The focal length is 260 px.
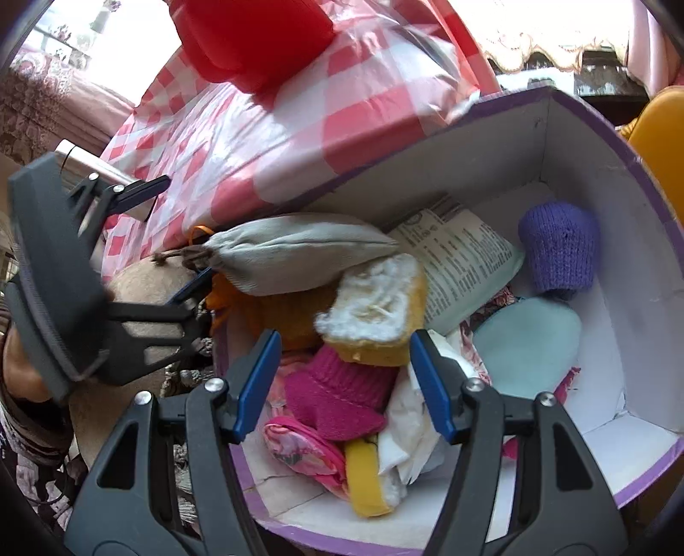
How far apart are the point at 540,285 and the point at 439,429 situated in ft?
0.428

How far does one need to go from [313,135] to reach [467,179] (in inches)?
4.48

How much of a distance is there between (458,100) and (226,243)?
159 mm

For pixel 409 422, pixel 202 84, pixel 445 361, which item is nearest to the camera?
pixel 445 361

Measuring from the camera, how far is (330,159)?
0.457ft

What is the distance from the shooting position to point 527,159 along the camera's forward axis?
15.3 cm

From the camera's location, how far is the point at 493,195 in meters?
0.189

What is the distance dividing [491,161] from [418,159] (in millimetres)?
57

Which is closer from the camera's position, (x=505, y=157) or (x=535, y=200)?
(x=505, y=157)

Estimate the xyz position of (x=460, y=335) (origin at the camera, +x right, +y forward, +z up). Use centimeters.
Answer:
(7.4, 15.5, -4.5)

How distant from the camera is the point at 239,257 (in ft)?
0.472

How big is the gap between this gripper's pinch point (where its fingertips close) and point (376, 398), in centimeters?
4.7

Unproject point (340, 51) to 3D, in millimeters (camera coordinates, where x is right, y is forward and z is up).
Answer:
(-5, 180, 195)

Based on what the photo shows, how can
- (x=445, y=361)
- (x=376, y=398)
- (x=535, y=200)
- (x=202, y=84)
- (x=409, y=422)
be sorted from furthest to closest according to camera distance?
1. (x=202, y=84)
2. (x=535, y=200)
3. (x=376, y=398)
4. (x=409, y=422)
5. (x=445, y=361)

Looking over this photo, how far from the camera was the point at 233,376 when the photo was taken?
8.1 cm

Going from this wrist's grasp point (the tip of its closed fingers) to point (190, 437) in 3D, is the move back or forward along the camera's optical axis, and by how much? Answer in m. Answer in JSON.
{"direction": "back", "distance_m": 0.080}

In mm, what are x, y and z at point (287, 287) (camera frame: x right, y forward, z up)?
(-35, 157, -13)

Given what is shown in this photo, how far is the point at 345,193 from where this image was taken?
173 mm

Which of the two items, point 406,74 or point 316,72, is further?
point 316,72

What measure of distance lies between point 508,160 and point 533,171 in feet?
0.122

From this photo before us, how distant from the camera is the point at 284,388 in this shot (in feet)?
0.594

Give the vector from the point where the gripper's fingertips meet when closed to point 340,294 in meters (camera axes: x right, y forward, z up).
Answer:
(-0.004, 0.018, 0.021)

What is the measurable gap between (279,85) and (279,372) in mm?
264

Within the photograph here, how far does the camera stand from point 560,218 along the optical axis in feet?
0.430

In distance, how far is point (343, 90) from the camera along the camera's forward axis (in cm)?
15.3

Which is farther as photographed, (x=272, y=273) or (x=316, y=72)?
(x=316, y=72)

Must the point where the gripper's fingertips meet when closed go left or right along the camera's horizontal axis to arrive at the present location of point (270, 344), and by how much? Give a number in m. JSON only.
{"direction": "left", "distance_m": 0.032}
